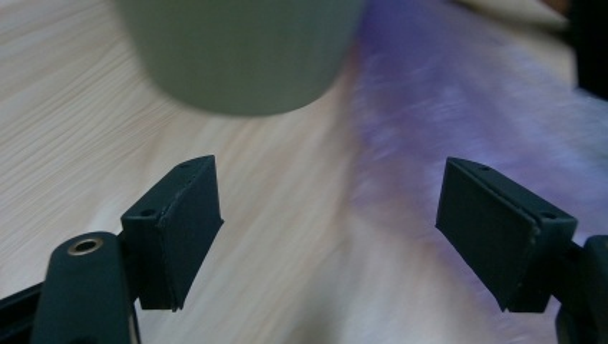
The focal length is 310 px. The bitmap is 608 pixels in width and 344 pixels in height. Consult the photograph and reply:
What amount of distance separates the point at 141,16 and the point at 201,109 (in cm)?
6.3

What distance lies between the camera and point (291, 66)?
18.8 cm

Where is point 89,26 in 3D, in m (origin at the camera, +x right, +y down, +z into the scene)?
(-0.173, -0.118, 0.249)

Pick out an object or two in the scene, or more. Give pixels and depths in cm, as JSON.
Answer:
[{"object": "bucket", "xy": [244, 53], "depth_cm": 17.2}, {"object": "blurred bag", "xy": [466, 115], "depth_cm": 24.0}]

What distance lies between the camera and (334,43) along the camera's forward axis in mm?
193

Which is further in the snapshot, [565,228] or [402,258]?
[402,258]

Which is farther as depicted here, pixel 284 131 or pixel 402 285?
pixel 284 131

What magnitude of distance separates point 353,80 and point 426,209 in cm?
11.9

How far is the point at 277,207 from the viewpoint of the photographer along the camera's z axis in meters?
0.173

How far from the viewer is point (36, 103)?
0.196m

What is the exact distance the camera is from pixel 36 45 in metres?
0.228

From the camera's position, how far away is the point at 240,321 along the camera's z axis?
137 mm

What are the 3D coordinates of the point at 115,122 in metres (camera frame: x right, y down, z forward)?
(-0.118, -0.031, 0.194)

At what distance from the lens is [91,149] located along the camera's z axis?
180 millimetres

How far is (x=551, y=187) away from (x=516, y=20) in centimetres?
24.3

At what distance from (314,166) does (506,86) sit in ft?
0.657

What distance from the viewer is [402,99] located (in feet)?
0.791

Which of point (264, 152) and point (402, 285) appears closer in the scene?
point (402, 285)
